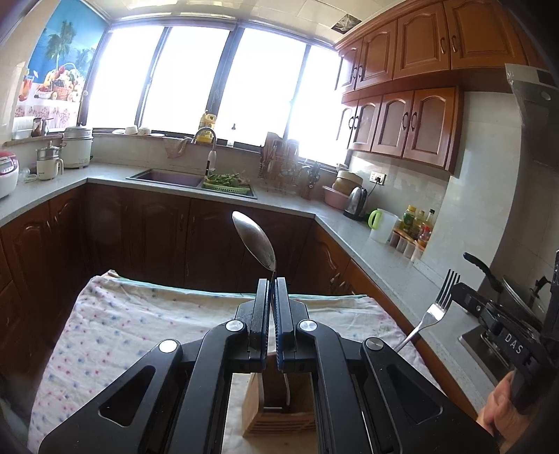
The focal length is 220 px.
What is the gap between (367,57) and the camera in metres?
1.002

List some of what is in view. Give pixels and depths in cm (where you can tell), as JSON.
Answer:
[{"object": "flower-print tablecloth", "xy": [122, 325], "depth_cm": 31.0}, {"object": "metal spoon", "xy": [254, 240]}]

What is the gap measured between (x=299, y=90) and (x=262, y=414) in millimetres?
2033

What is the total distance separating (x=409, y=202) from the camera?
1144 millimetres

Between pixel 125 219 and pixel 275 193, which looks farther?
pixel 275 193

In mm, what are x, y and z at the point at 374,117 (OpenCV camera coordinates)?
(679, -722, 1134)

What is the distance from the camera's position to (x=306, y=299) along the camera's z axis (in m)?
0.532

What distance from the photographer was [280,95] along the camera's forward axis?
160.9 cm

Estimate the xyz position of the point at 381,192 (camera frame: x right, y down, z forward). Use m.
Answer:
(0.831, -0.268, 1.422)

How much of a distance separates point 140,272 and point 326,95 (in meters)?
2.079

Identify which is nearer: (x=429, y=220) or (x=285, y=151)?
(x=429, y=220)

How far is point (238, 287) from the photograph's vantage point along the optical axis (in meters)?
1.361

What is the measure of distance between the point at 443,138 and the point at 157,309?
1.157m

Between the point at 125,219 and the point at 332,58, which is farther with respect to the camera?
the point at 332,58

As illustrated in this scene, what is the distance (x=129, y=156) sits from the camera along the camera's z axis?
1.397 m

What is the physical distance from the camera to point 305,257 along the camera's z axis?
4.136ft

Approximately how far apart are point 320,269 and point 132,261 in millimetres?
1134

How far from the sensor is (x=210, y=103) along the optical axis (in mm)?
1521
